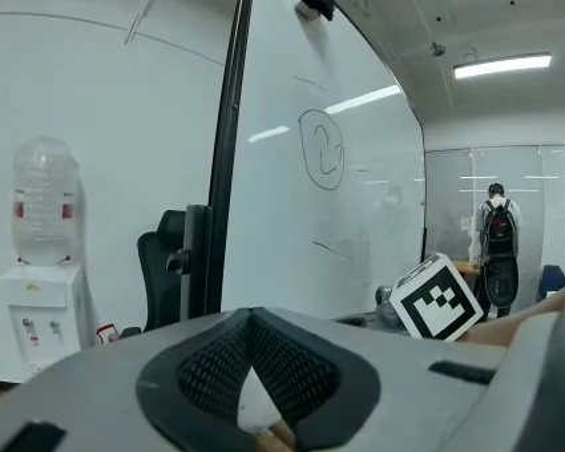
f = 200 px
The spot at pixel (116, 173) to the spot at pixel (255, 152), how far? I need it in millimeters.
942 millimeters
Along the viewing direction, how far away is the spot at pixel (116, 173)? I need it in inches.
29.4 inches
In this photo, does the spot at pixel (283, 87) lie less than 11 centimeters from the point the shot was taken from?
No
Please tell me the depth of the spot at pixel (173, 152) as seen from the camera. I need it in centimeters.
93.7 centimeters
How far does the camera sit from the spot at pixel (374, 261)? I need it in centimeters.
50.2 centimeters
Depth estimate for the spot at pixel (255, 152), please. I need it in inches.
8.8 inches
